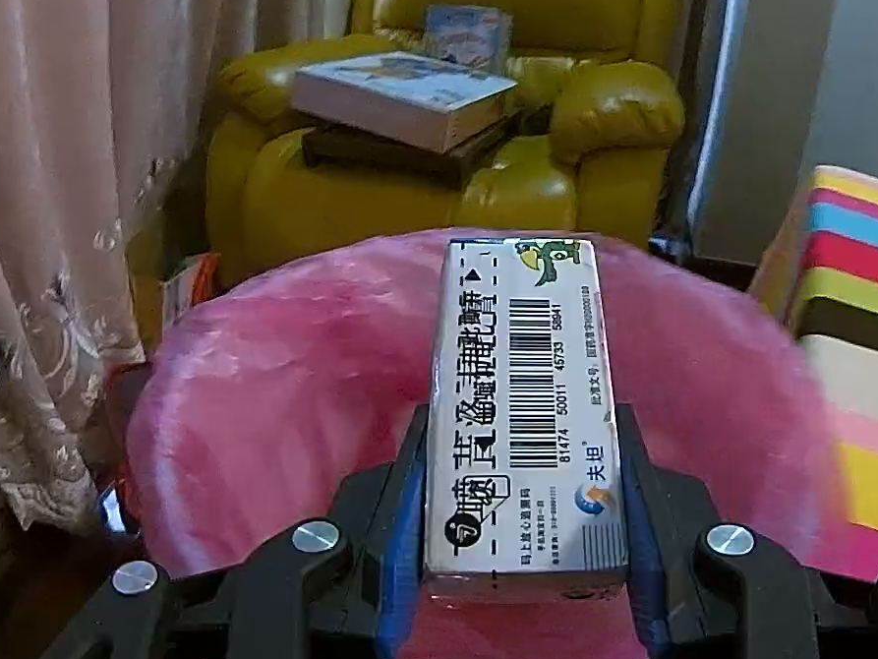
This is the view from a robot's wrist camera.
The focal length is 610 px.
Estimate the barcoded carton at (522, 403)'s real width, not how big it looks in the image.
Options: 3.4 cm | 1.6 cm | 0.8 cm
3.4 cm
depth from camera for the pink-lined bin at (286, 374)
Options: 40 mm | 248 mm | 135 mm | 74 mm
248 mm
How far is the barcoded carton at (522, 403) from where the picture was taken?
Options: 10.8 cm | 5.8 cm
10.8 cm
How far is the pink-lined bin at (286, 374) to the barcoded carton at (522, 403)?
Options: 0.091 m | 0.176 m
0.176 m
